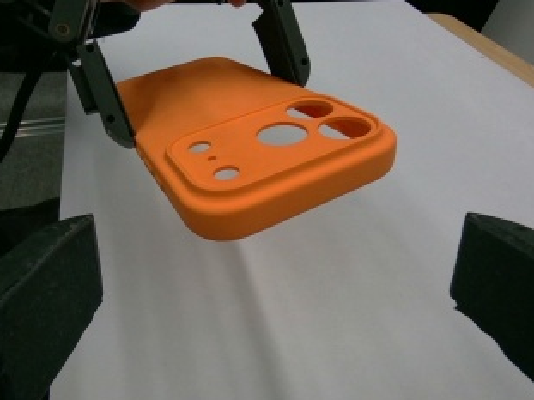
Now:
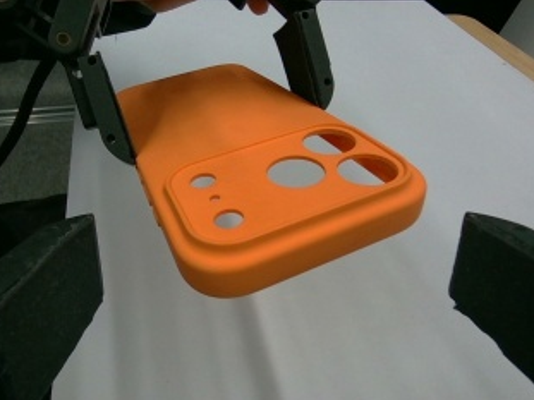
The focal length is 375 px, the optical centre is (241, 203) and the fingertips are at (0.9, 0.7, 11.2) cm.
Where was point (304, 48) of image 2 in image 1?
[281, 33]
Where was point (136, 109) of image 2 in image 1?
[131, 96]
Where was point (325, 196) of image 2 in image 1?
[310, 149]
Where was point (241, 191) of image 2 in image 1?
[234, 152]
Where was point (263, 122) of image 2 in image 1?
[248, 99]
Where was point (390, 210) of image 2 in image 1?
[367, 156]
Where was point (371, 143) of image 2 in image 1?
[347, 108]
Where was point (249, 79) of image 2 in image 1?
[232, 67]
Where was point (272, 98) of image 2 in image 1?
[254, 80]
